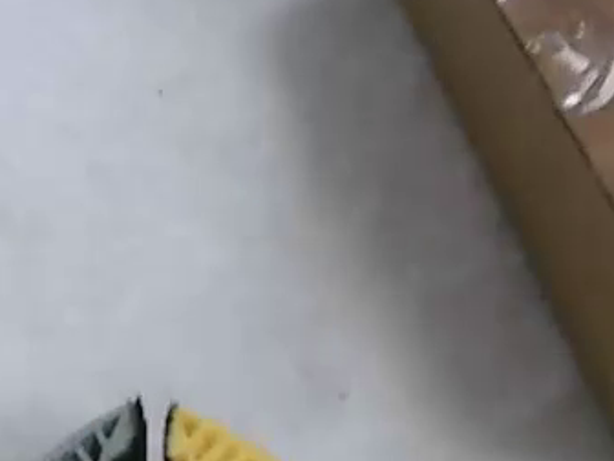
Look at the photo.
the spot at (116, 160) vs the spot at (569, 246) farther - the spot at (116, 160)
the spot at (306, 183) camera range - 195mm
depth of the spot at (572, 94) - 197mm
